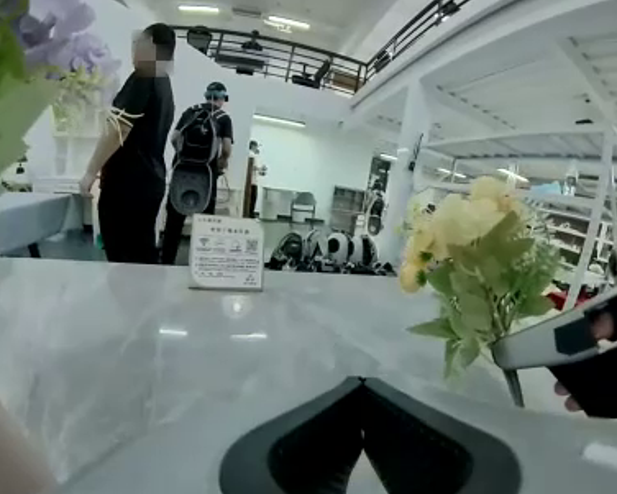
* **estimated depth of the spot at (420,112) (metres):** 2.45
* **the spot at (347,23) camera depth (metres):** 5.43
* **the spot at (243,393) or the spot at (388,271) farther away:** spot at (388,271)
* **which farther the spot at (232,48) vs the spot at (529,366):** spot at (232,48)
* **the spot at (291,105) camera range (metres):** 4.54
